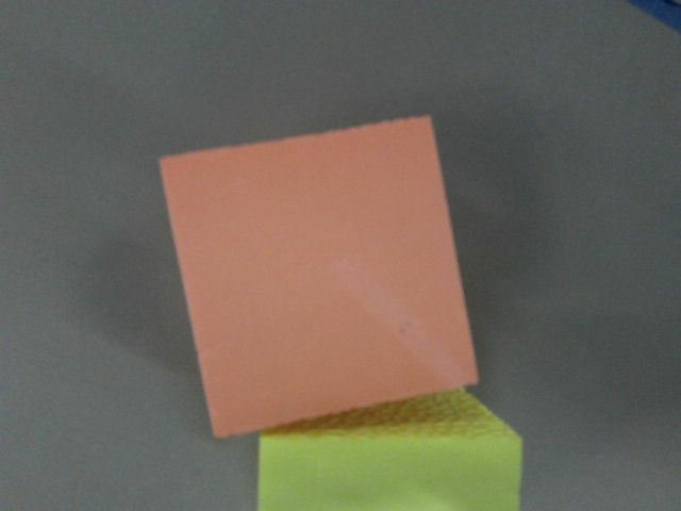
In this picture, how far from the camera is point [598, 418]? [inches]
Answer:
Approximately 7.2 inches.
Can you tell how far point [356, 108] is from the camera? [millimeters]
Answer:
Point [356, 108] sits about 171 millimeters away.
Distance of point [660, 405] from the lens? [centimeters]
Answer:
Depth: 18.5 centimeters.
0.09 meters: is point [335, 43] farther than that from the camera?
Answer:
Yes.
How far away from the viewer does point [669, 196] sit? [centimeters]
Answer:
About 18.3 centimeters from the camera.
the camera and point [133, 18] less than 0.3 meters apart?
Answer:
Yes.
